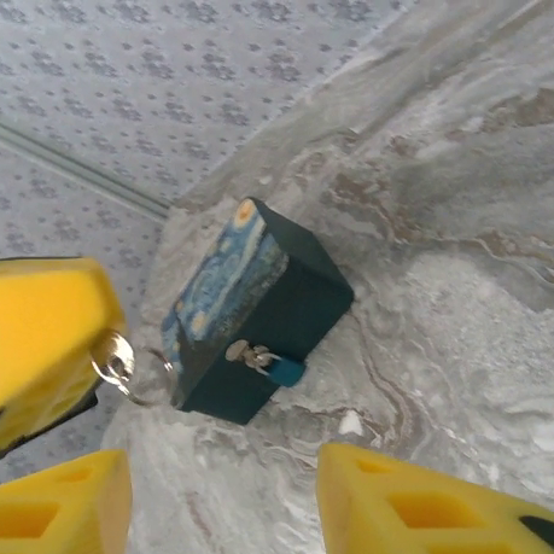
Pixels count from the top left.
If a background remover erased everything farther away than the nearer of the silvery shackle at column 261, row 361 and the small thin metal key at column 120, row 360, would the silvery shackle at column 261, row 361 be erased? Yes.
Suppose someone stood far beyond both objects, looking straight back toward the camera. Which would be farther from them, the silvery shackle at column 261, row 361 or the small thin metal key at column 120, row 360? The small thin metal key.
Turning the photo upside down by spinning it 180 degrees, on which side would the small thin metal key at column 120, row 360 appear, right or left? Right.
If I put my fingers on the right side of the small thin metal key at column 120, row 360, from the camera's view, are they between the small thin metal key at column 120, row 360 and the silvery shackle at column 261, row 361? Yes.
